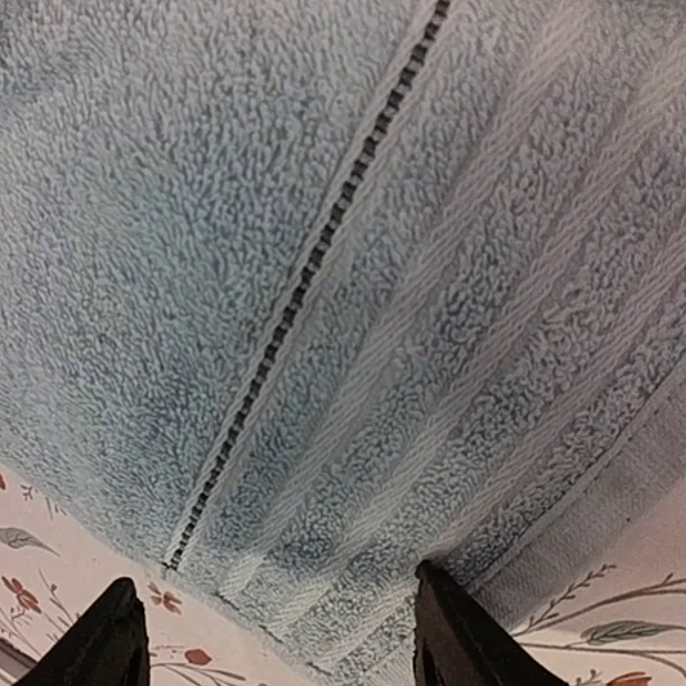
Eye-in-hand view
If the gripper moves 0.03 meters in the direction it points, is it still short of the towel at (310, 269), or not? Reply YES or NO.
NO
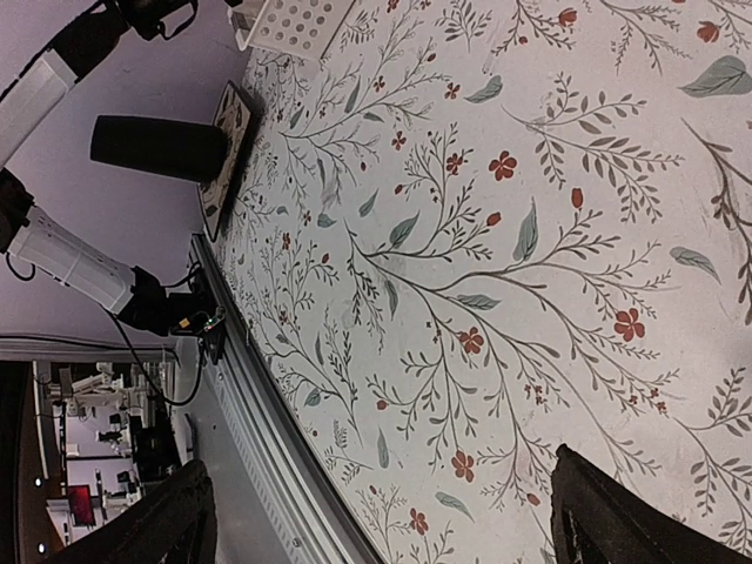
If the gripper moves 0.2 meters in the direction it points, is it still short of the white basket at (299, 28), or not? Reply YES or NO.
YES
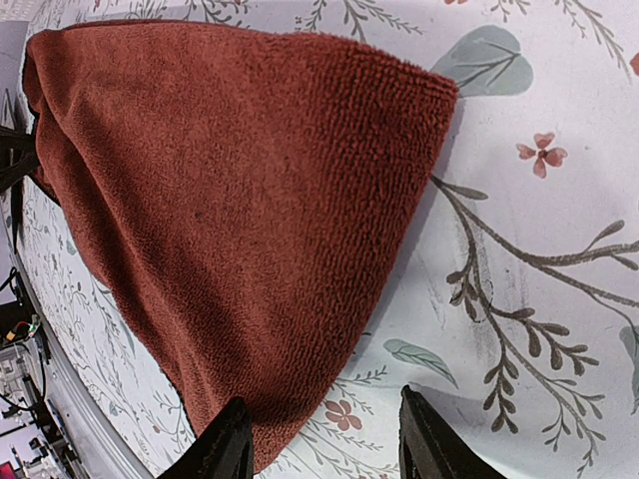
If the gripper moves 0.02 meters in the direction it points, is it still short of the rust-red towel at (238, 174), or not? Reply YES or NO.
YES
